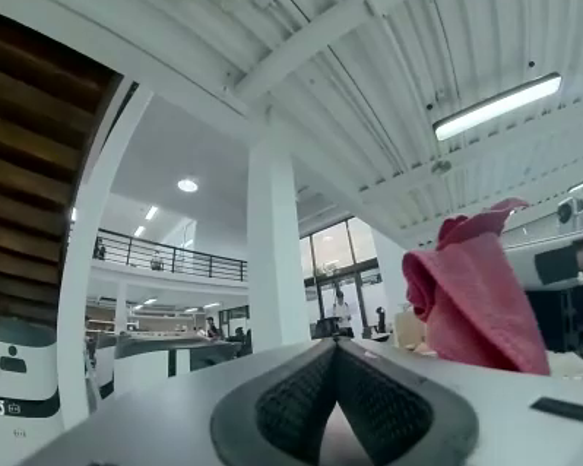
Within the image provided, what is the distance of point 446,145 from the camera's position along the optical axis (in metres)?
1.951

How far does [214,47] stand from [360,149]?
158.1 centimetres

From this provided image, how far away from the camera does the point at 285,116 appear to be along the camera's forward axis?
5.606ft

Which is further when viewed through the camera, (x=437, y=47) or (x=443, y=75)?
(x=443, y=75)

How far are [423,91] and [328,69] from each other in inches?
31.78

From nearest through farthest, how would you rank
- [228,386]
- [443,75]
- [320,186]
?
[228,386] < [443,75] < [320,186]

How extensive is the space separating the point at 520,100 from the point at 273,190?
200.7cm

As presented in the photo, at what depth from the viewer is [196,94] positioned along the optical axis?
121.3cm

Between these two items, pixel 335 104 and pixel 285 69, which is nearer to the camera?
pixel 285 69

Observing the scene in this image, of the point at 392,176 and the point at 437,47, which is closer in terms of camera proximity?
the point at 437,47

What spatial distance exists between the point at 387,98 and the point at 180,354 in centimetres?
226.9

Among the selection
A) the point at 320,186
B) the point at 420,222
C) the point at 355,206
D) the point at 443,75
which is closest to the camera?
the point at 443,75

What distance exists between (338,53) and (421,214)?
3.203 metres

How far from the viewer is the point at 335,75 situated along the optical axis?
137.1 cm

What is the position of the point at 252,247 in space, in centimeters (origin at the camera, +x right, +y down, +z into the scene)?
(-23.9, 8.8, 134.7)

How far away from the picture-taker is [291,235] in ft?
4.394

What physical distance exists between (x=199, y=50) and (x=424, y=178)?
250.1 centimetres

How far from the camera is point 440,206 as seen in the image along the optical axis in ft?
10.808

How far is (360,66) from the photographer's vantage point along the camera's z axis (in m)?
1.288

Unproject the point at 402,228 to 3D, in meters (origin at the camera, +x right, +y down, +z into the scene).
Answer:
(2.184, -0.085, 4.001)

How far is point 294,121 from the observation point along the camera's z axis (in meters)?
1.770

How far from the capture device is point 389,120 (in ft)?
5.680

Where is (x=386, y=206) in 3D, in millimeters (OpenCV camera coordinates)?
(1469, -415, 3207)
